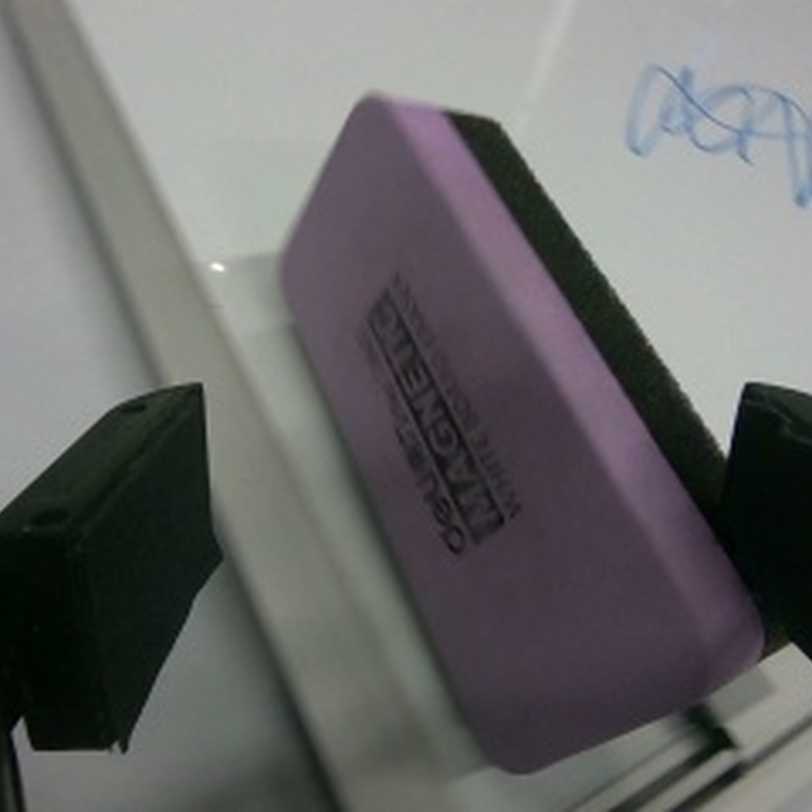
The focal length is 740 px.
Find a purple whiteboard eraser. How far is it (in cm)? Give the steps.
Pixel: (590, 620)
Endpoints: (384, 99), (647, 723)
Span in the image = √((647 − 384)² + (723 − 99)²) = 677 px
True span ≈ 10.9 cm
Distance = focal length × true span ÷ span in the image = 740 × 10.9 ÷ 677 = 11.9 cm
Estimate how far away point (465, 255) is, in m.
0.12
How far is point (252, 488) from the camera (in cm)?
14.4
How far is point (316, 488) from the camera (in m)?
0.15
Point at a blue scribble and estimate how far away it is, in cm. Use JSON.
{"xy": [729, 120], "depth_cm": 26.7}
